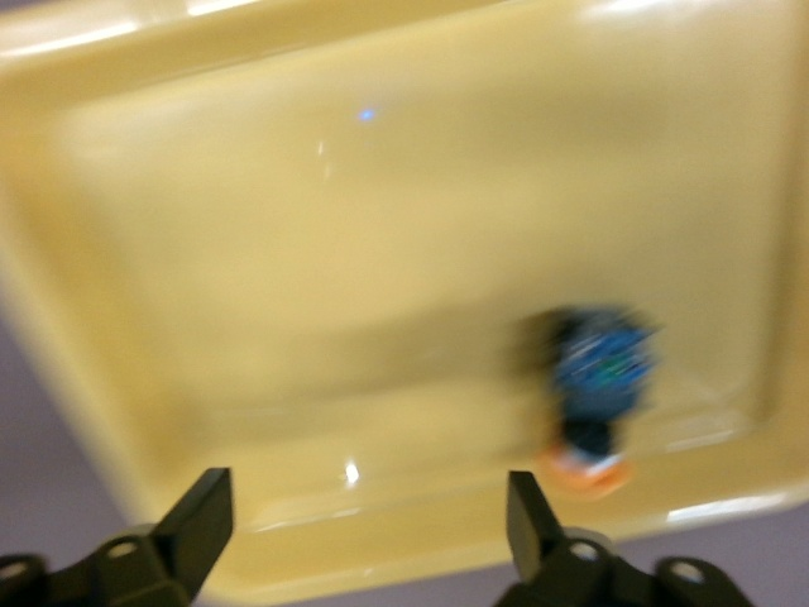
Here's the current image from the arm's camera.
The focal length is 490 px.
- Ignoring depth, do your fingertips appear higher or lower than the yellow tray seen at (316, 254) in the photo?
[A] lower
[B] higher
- A
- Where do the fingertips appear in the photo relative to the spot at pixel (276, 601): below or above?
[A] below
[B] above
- B
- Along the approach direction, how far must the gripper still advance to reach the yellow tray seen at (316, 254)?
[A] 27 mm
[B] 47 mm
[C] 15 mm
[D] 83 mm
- B
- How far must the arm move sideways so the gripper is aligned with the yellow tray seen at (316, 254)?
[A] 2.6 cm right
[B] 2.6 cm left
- B
